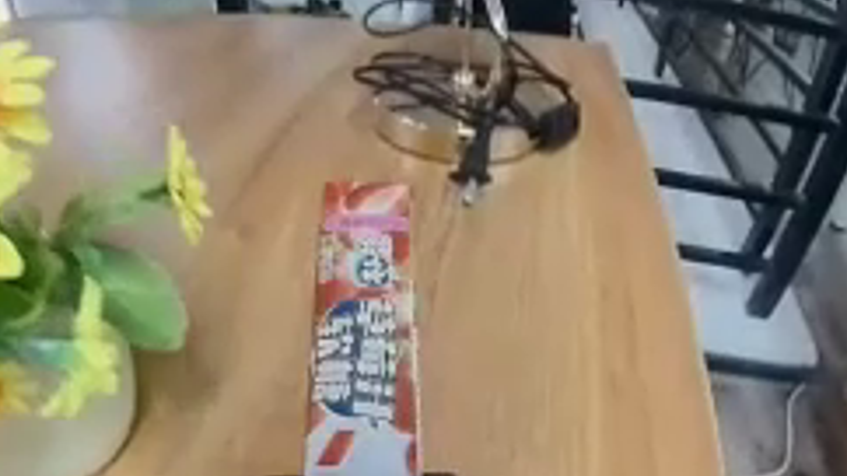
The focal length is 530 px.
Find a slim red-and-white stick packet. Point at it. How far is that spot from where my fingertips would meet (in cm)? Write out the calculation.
Where the fingertips would meet: at (321, 474), depth ~ 10.7 cm
Slim red-and-white stick packet: at (362, 344), depth ~ 12.3 cm
Forward = object depth - fingertip depth = 12.3 - 10.7 = 1.6 cm
Right of the fingertips ~ 0.9 cm
Down from the fingertips ~ -2.5 cm
Distance = sqrt(forward**2 + right**2 + down**2) = sqrt(1.6**2 + 0.9**2 + (-2.5)**2) = 3.1 cm
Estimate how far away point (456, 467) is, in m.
0.201
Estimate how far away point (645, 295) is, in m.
0.273
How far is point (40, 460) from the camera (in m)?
0.175
